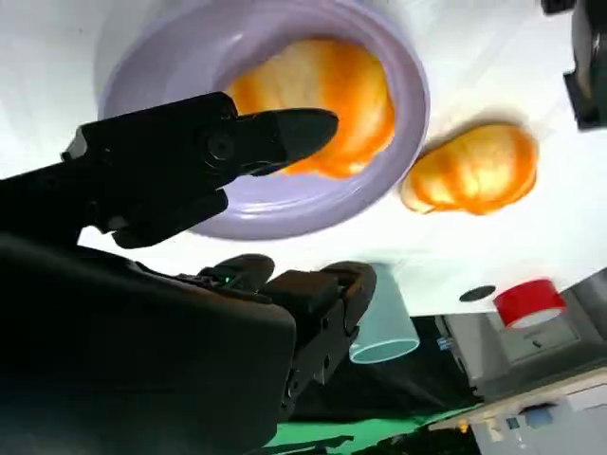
The surface at (68, 32) is at a depth of 17.7 cm.
The surface at (381, 58) is at a depth of 20.3 cm.
Along the camera's viewing axis, the surface at (405, 209) is 35.4 cm out.
